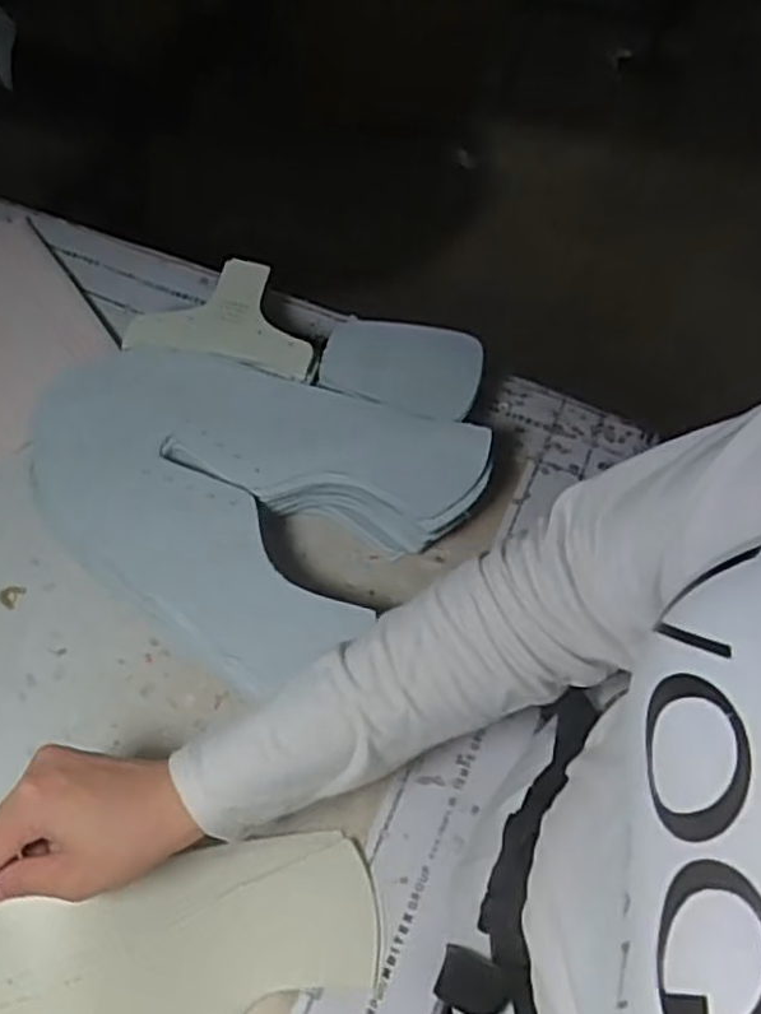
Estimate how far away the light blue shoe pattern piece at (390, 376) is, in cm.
55.1
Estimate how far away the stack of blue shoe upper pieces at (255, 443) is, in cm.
54.8
